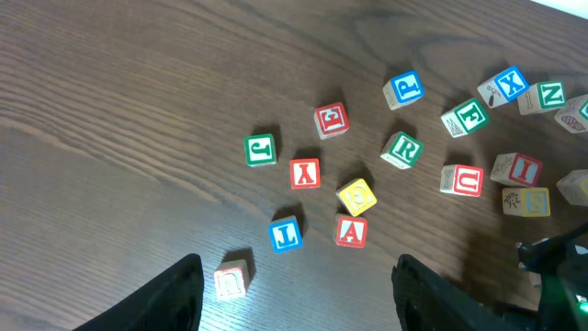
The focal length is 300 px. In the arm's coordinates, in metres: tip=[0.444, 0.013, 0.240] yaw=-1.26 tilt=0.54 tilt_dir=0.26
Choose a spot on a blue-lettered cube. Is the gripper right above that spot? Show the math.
Blue-lettered cube: pixel (285, 229)
Spot straight below the gripper: (288, 212)
Error right in the picture ≈ -0.003 m
Error up in the picture ≈ -0.015 m
Picture right, in the arm's axes = (cos(yaw), sin(yaw)) = (cos(-1.26), sin(-1.26)) = (0.306, -0.952)
Picture up, in the arm's axes = (-sin(yaw), cos(yaw)) = (0.952, 0.306)
Move = error right × picture right + error up × picture up = -0.003 × (0.306, -0.952) + (-0.015) × (0.952, 0.306) = (-0.015, -0.002) m
Goal = tip + move = (0.444, 0.013) + (-0.015, -0.002) = (0.429, 0.011) m
Length of the move = √((-0.015)² + (-0.002)²) = 0.015 m
Lined up (within 0.02 m)? 0.015 < 0.02, so yes
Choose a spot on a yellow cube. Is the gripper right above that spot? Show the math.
Yellow cube: pixel (356, 196)
Spot straight below the gripper: (288, 212)
Error right in the picture ≈ 0.070 m
Error up in the picture ≈ 0.019 m
Picture right, in the arm's axes = (cos(yaw), sin(yaw)) = (cos(-1.26), sin(-1.26)) = (0.306, -0.952)
Picture up, in the arm's axes = (-sin(yaw), cos(yaw)) = (0.952, 0.306)
Move = error right × picture right + error up × picture up = 0.070 × (0.306, -0.952) + 0.019 × (0.952, 0.306) = (0.040, -0.061) m
Goal = tip + move = (0.444, 0.013) + (0.040, -0.061) = (0.484, -0.048) m
Length of the move = √(0.040² + (-0.061)²) = 0.073 m
Lined up (within 0.02 m)? 0.073 ≥ 0.02, so no
